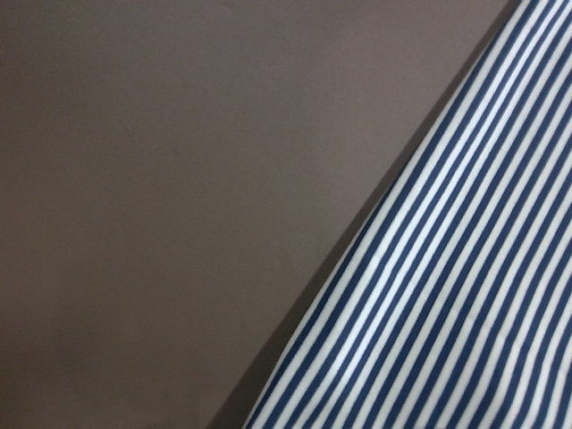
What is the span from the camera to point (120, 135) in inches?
6.63

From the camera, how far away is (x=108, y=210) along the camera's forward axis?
165 millimetres

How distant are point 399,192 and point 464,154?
0.030 metres

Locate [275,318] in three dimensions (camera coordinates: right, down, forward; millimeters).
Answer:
(-4, 39, 160)

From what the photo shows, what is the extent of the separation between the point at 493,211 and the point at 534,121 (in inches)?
1.59

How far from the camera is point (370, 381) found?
0.509 feet

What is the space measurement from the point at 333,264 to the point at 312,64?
8.2 cm

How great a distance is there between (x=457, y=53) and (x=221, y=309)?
14.1 centimetres

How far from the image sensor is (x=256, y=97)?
170 millimetres

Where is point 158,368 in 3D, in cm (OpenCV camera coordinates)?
(-4.9, 5.8, 15.8)

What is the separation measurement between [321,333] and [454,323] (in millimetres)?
51

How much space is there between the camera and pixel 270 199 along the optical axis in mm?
165

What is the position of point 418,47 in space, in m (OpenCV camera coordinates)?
(0.055, -0.070, 0.172)

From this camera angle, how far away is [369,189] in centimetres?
16.5

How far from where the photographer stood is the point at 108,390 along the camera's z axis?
157 mm

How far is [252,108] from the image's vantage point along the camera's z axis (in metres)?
0.169

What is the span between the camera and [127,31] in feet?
0.568

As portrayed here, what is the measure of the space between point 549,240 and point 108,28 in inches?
7.79
